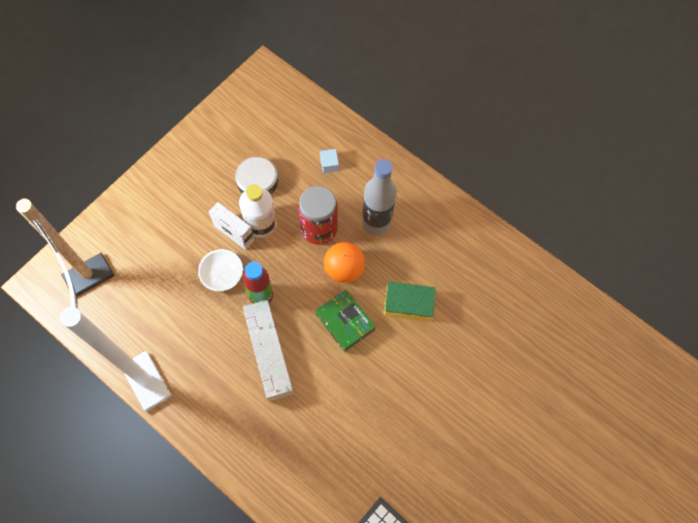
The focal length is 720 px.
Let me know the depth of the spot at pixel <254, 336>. 1.33 m.
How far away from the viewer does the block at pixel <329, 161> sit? 1.47 m.
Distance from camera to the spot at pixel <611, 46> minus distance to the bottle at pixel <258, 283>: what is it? 1.13 m.
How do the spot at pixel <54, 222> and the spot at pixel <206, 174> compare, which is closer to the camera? The spot at pixel <206, 174>.
